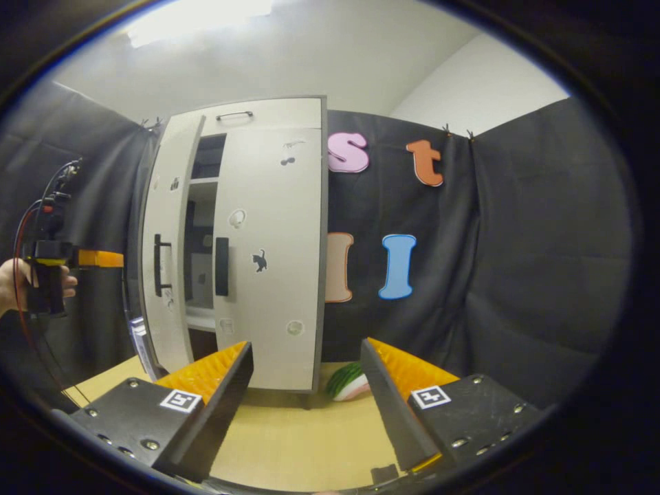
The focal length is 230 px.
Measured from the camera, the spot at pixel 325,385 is 72.1 cm away.
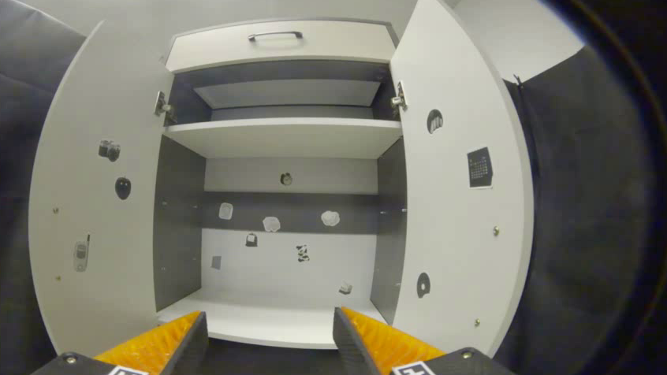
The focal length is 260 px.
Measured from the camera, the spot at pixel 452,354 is 7.4 cm away.
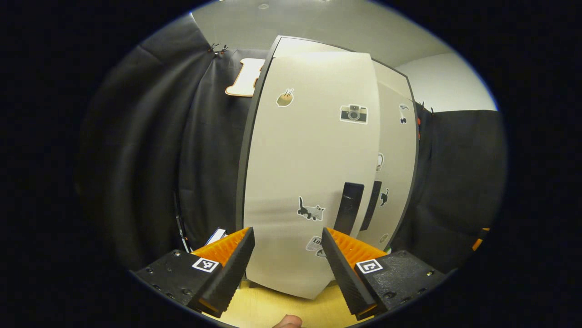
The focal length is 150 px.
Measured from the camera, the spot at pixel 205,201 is 63.2 cm away.
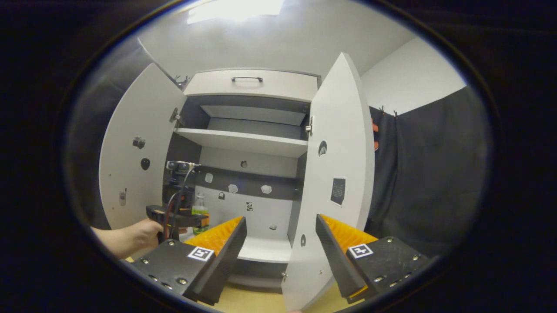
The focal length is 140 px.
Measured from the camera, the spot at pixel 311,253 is 22.3 cm away.
